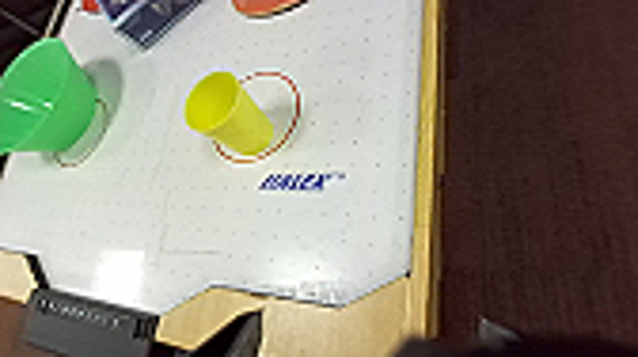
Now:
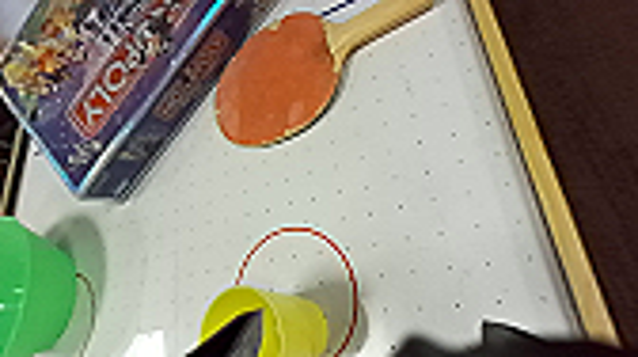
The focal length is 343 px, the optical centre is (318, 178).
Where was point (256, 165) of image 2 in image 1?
[252, 30]
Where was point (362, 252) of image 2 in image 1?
[309, 89]
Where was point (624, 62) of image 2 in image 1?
[604, 66]
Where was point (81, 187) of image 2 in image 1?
[117, 21]
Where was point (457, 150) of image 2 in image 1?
[389, 28]
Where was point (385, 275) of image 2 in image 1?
[319, 103]
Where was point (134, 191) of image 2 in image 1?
[156, 43]
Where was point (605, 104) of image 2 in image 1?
[576, 99]
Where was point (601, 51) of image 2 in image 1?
[588, 52]
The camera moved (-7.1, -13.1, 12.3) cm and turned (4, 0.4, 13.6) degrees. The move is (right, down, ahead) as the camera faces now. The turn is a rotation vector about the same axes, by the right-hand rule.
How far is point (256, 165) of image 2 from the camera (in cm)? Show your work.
Same point in image 1: (252, 30)
Lens distortion: small
Corrected for the turn = (252, 30) rotated by (-4, -0.4, -13.6) degrees = (222, 76)
Shift in y = 76 - 165 = -89 px
Pixels from centre = 76 - 178 = -102 px
Depth = (focal length · move down - pixels from centre · move ahead) / shift = (343 · (-13.1) - (-102) · 12.3) / (-89) = (-4493.3 - (-1254.6)) / (-89) = -3238.7 / (-89) = 36.4 cm
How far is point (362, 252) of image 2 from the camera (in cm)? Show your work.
Same point in image 1: (309, 89)
Lens distortion: small
Corrected for the turn = (309, 89) rotated by (-4, -0.4, -13.6) degrees = (289, 119)
Shift in y = 119 - 252 = -133 px
Pixels from centre = 119 - 178 = -59 px
Depth = (focal length · move down - pixels from centre · move ahead) / shift = (343 · (-13.1) - (-59) · 12.3) / (-133) = (-4493.3 - (-725.7)) / (-133) = -3767.6 / (-133) = 28.3 cm
